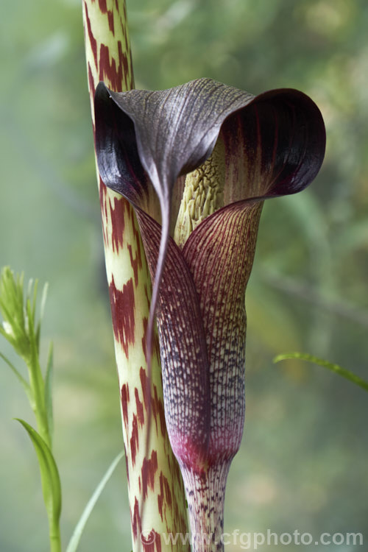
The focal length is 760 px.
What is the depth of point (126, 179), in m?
0.205
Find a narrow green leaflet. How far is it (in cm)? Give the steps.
Position in the image: (46, 475)
Edges: (23, 419), (57, 526)
Span in the image = √((57 − 23)² + (526 − 419)²) = 112 px
True span ≈ 3.7 cm
Distance from the camera = focal length × true span ÷ span in the image = 760 × 3.7 ÷ 112 = 25.1 cm
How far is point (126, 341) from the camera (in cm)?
22.2
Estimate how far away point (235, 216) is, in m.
0.202
